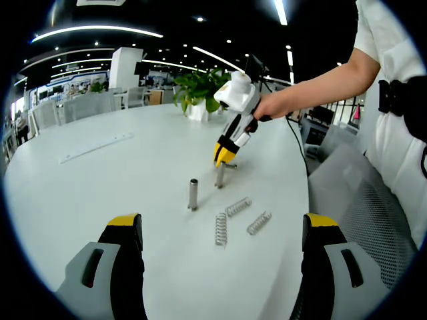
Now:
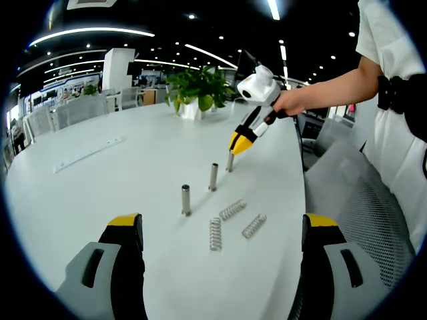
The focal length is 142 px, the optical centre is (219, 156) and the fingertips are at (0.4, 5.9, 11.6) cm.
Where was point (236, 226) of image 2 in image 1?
[241, 222]
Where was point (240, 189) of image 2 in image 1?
[245, 187]
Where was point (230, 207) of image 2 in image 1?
[236, 203]
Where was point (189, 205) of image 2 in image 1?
[196, 199]
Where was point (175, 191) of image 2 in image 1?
[181, 187]
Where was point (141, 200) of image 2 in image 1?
[146, 195]
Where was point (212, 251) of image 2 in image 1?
[217, 246]
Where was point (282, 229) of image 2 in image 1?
[286, 227]
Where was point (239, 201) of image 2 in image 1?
[244, 198]
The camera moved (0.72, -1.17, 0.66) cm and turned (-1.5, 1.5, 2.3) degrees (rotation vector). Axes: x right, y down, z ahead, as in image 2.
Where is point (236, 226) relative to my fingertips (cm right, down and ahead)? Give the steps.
In image 1: (241, 222)
Lens distortion: small
Without the rotation = (241, 222) rotated by (1.5, -1.5, -2.3) degrees = (239, 216)
Parallax in y = 216 - 226 = -10 px
Pixels from centre = 216 - 156 = 60 px
Depth = (focal length * move down - pixels from centre * move ahead) / parallax = (142 * (-1.17) - 60 * 0.66) / (-10) = (-166.14 - 39.6) / (-10) = -205.74 / (-10) = 20.6 cm
Right of the camera ~ 2.7 cm
Down from the camera ~ 11.3 cm
Offset = (right, down, depth) - fingertips = (2.7, 11.3, 20.6) - (0.4, 5.9, 11.6) = (2.3, 5.4, 9.0) cm
Between the fingers? no
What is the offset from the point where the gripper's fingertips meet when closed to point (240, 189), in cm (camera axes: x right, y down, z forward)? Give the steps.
In image 1: (245, 187)
Lens distortion: small
Without the rotation = (245, 187) rotated by (1.5, -1.5, -2.3) degrees = (242, 182)
Parallax in y = 182 - 189 = -7 px, too small to triangulate
Depth by eye ~ 28.7 cm
Right of the camera ~ 4.4 cm
Down from the camera ~ 7.0 cm
Offset = (right, down, depth) - fingertips = (4.4, 7.0, 28.7) - (0.4, 5.9, 11.6) = (4.0, 1.1, 17.1) cm
Between the fingers? no
